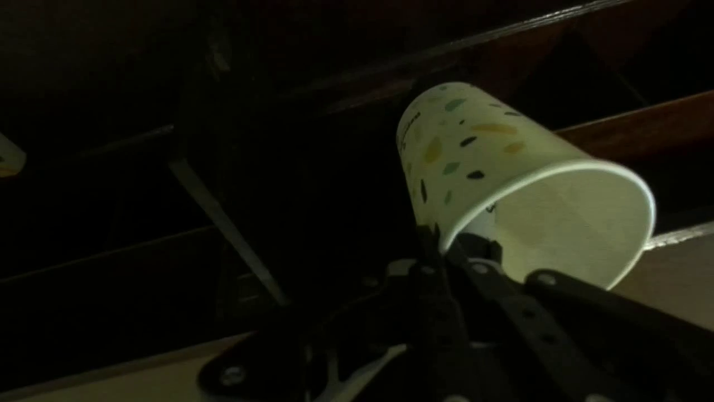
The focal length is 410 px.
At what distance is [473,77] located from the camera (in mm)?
440

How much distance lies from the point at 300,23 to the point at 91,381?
331mm

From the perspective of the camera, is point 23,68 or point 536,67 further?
point 536,67

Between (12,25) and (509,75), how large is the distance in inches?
18.29

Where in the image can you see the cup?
(474, 140)

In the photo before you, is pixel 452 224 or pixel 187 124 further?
pixel 187 124

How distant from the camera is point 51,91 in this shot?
0.391 metres

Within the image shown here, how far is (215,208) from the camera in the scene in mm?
205

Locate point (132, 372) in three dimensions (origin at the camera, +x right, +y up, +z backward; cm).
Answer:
(-15.9, -11.9, -28.7)

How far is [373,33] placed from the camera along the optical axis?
1.284ft

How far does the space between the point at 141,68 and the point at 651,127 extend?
459mm

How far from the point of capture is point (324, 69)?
41.3 centimetres

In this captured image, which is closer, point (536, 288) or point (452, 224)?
point (536, 288)

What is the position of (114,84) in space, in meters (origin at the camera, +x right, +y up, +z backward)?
(-0.236, 0.115, -0.394)

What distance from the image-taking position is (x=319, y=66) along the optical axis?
40.9 cm

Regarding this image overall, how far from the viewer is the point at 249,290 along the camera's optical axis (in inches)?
12.49

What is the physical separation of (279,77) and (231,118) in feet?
0.574

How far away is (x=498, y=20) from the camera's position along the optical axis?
39.8 centimetres
